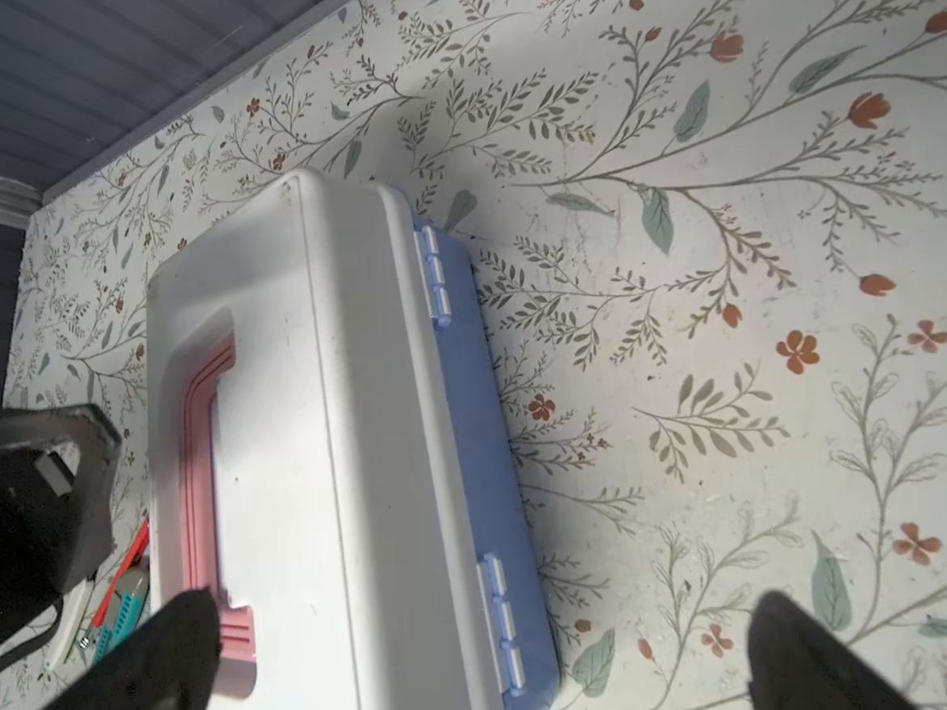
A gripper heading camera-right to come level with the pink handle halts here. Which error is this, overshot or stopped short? Overshot.
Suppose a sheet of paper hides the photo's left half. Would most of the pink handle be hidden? Yes.
